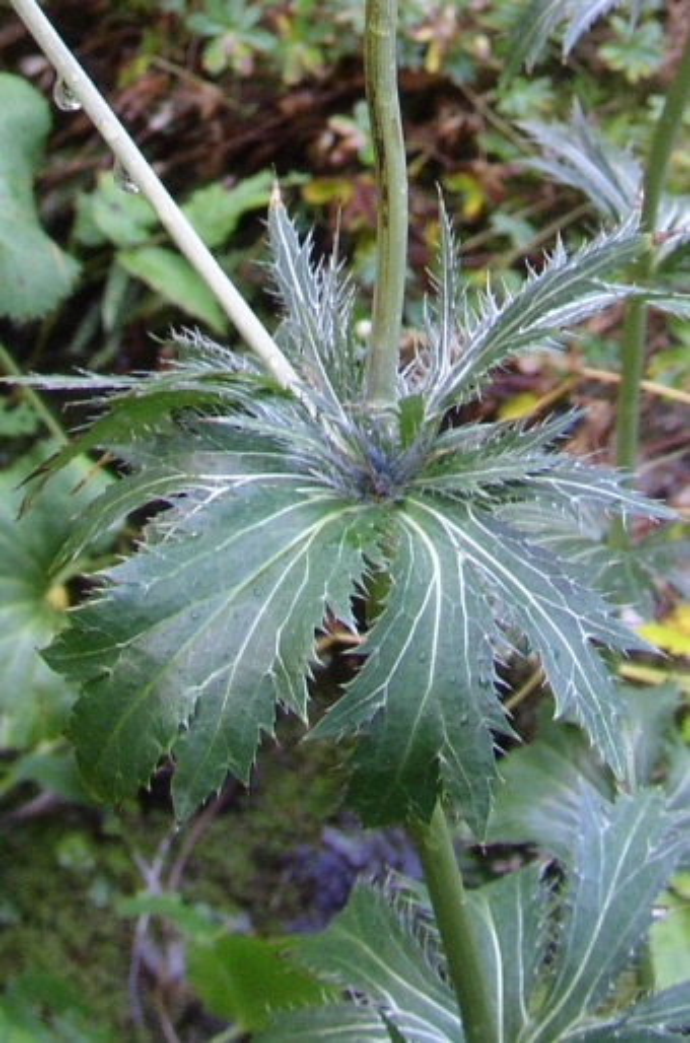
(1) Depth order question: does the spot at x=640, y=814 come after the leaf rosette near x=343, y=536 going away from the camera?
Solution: Yes
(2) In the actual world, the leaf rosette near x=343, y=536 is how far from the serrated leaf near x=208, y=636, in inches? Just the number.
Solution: 1.4
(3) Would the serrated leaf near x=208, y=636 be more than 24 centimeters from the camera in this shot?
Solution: Yes
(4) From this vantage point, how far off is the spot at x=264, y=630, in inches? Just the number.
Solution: 14.2
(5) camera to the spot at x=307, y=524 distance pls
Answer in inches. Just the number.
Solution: 14.8
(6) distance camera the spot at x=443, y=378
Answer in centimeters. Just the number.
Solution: 39.7
